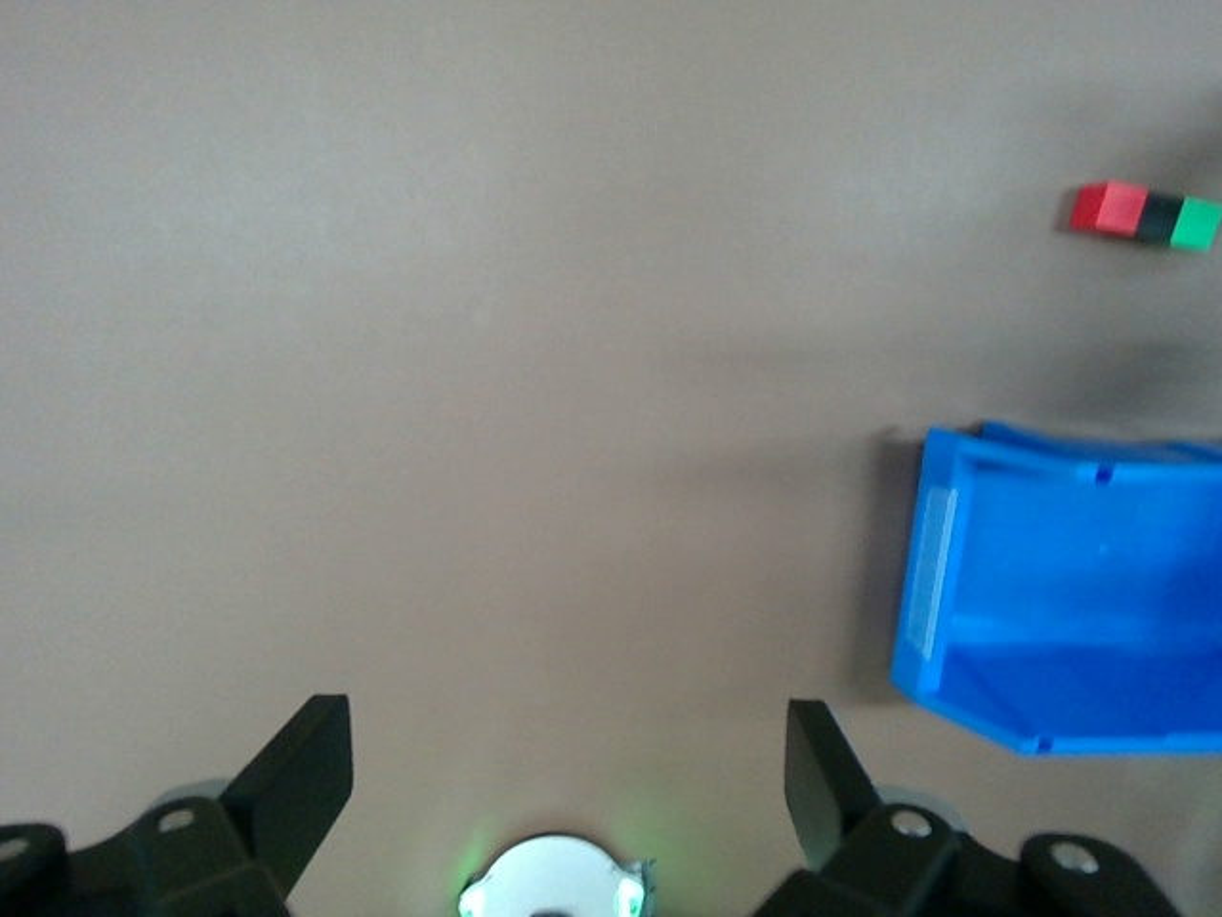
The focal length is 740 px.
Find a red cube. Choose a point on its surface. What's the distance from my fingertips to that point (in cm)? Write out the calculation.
Where the fingertips would meet: at (570, 746), depth ≈ 16.4 cm
Red cube: at (1110, 205), depth ≈ 57.6 cm
Ahead = object depth - fingertip depth = 57.6 - 16.4 = 41.2 cm
Right of the fingertips ≈ 39.8 cm
Down from the fingertips ≈ -26.8 cm
Straight-line distance = √(ahead² + right² + down²) = √(41.2² + 39.8² + (-26.8)²) = 63.2 cm
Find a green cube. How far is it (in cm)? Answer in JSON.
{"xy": [1194, 239], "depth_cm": 58.5}
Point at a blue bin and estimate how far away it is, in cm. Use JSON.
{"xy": [1062, 610], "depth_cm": 71.4}
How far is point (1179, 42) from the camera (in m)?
0.592
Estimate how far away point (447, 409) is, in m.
0.634
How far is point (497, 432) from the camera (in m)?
0.641
